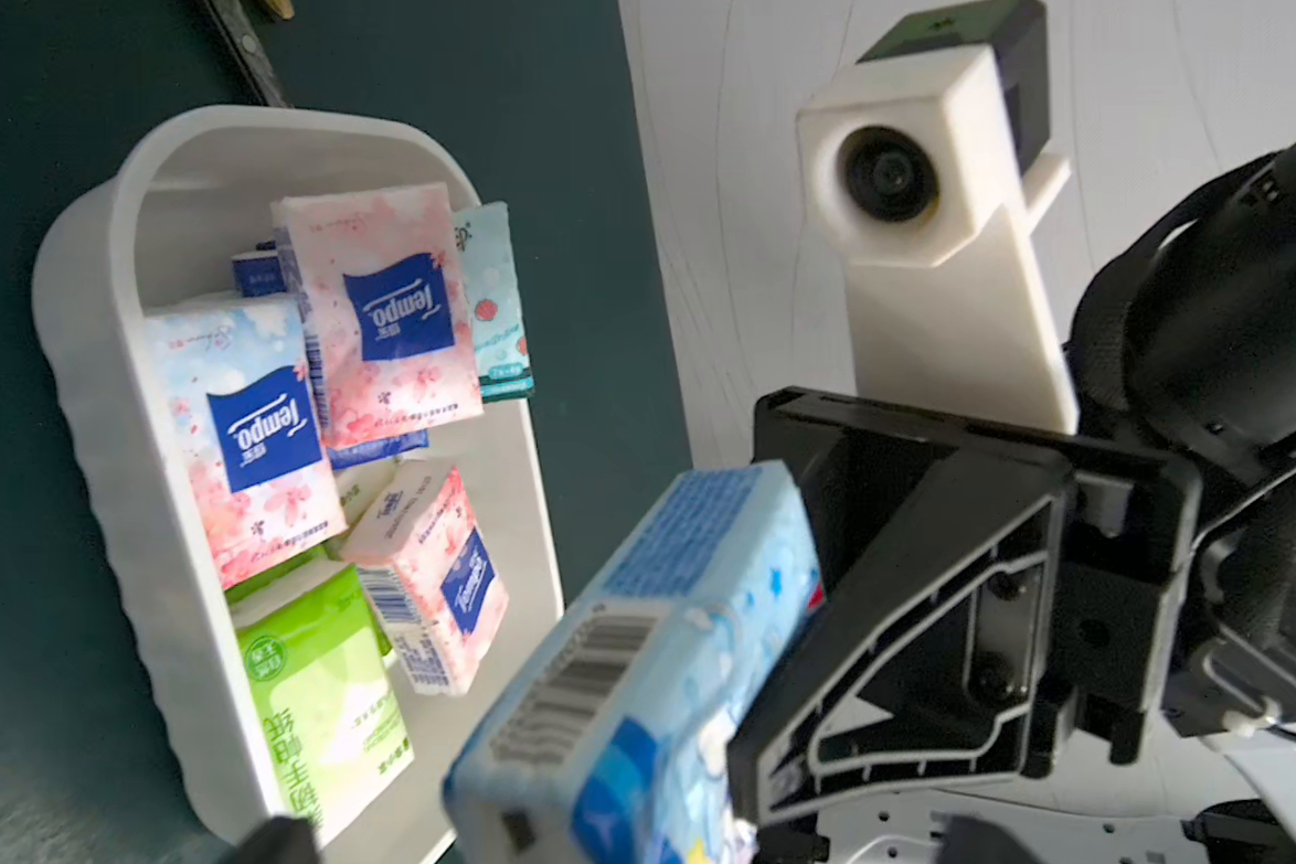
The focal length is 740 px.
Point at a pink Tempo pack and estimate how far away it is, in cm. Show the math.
Pixel: (417, 551)
Edges: (385, 490), (480, 656)
Span in pixels = √((480 − 385)² + (656 − 490)²) = 191 px
Actual span ≈ 7.3 cm
Depth = focal length × actual span / span in pixels = 740 × 7.3 / 191 = 28.3 cm
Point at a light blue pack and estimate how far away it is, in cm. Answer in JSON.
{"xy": [587, 803], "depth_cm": 8.6}
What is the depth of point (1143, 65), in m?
0.515
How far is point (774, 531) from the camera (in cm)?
12.4
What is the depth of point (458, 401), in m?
0.248
